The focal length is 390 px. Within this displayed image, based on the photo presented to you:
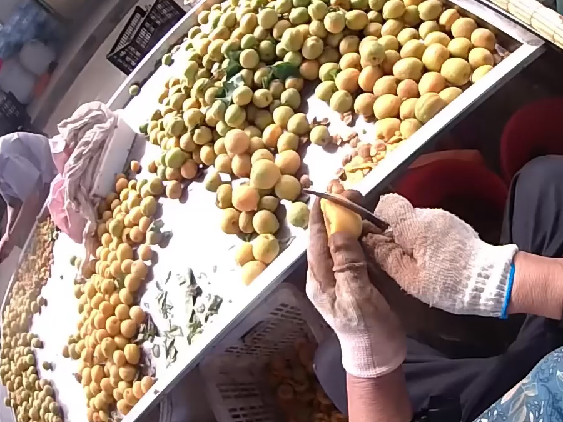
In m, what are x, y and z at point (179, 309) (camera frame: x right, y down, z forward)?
(-0.221, 0.193, 0.763)

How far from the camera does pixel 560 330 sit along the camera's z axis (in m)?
0.241

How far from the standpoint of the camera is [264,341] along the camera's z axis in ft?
3.036

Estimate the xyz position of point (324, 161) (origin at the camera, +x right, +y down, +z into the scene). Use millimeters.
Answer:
(71, -83, 656)

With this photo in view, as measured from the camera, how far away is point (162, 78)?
115.6cm

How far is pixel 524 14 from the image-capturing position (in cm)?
44.7

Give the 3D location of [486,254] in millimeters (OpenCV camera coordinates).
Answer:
(157, 35, 269)

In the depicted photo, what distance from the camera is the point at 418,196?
0.828 meters

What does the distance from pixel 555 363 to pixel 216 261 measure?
0.602 m

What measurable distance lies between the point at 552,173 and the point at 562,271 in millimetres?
241

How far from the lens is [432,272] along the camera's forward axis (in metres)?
0.269

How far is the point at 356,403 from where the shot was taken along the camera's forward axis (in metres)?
0.299

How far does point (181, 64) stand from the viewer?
1.100m

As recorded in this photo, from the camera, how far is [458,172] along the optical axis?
74.1 centimetres
